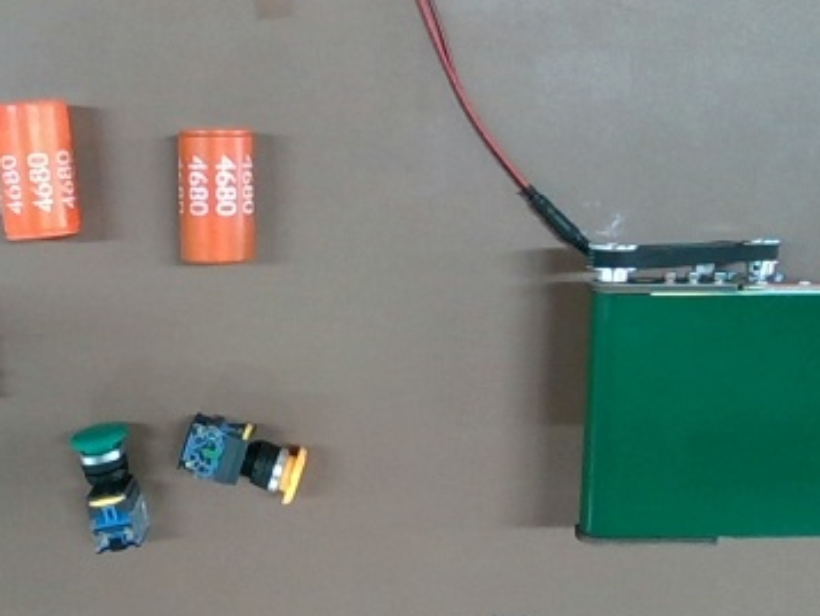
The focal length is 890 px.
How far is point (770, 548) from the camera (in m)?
0.602
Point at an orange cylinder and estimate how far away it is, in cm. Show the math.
Position in the image: (30, 129)
Edge pixels: (27, 100), (42, 237)
Span in pixels = sqrt((42 - 27)^2 + (237 - 100)^2) = 138 px
Physical span: about 8.1 cm
Depth = focal length * physical span / span in pixels = 890 * 8.1 / 138 = 52.2 cm
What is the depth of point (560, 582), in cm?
60.9
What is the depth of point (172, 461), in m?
0.600
